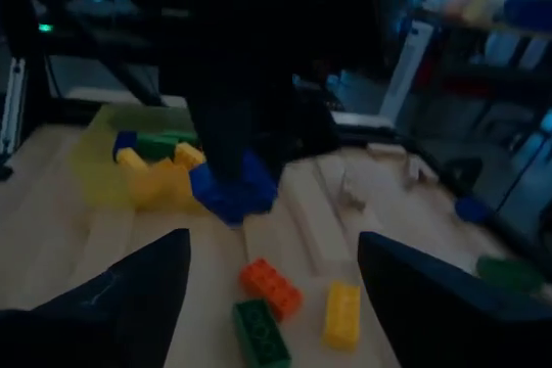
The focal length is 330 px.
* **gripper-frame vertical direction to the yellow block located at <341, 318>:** down
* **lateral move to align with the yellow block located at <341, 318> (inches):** right 3.2
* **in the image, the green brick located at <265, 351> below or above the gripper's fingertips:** below
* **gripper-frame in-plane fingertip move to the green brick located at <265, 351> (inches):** right 0.2, then down 6.8
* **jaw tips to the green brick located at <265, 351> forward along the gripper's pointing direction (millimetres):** 116
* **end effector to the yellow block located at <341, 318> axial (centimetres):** 15.8
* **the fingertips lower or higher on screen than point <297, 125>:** lower
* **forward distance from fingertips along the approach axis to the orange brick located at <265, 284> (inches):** 7.3
